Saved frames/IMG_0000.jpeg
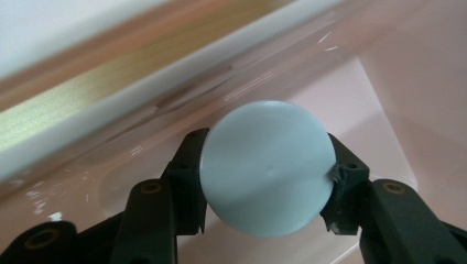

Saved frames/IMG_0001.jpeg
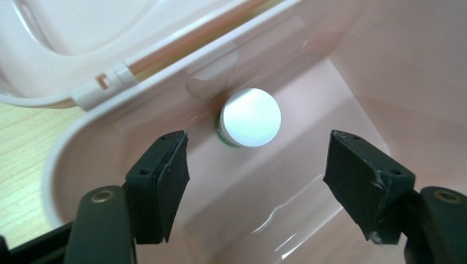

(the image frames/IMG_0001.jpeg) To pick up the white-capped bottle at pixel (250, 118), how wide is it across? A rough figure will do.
42 mm

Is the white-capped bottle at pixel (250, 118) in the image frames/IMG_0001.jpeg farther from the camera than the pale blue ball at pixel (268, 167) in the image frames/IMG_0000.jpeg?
yes

